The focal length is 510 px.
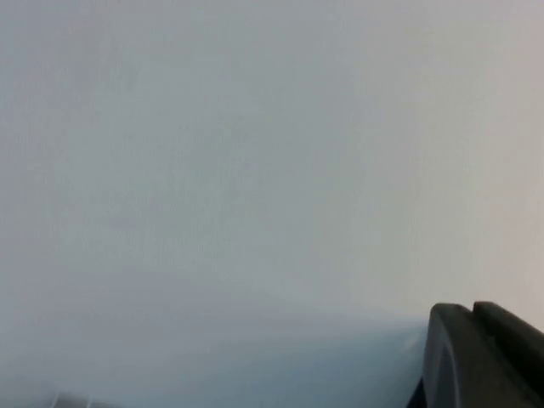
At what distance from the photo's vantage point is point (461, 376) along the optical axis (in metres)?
0.08

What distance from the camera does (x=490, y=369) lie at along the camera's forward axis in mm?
82

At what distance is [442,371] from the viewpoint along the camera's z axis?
4.09 inches

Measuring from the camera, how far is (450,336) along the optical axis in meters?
0.10

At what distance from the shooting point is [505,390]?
0.08 metres
